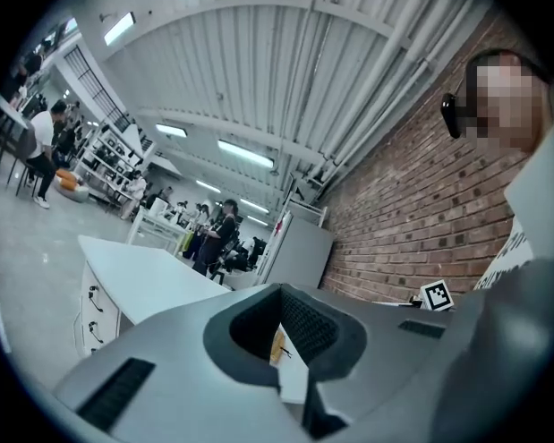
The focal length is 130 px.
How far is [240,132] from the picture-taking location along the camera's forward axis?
7.038 ft

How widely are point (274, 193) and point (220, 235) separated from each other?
267.7cm

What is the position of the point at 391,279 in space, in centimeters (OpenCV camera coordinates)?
(61.4, 31.8, 56.9)

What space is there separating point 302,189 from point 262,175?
1443 millimetres

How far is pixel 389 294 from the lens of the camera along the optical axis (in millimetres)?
532

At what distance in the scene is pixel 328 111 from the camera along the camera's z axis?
1.42 meters

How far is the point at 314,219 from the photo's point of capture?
6.903 feet

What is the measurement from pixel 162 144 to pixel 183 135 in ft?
8.22

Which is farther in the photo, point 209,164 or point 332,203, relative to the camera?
point 209,164

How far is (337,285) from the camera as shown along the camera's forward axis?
3.412ft

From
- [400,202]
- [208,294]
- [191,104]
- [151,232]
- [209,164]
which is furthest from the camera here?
[209,164]

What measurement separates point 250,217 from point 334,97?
167.28 inches

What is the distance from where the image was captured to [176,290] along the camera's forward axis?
0.47 metres

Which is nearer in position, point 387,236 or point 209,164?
point 387,236

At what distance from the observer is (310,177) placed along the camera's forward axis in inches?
94.57

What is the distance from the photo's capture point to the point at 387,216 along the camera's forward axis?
2.602 feet

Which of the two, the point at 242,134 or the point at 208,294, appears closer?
the point at 208,294

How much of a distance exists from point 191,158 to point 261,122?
3.39 m

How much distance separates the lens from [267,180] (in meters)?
3.88

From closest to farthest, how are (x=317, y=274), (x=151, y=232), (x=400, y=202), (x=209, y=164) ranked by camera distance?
(x=400, y=202), (x=317, y=274), (x=151, y=232), (x=209, y=164)

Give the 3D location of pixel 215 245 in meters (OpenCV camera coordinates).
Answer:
(-0.848, 0.336, 1.753)

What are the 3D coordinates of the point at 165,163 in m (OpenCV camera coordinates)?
(-4.364, -2.239, 4.113)

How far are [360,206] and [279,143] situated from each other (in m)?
1.70
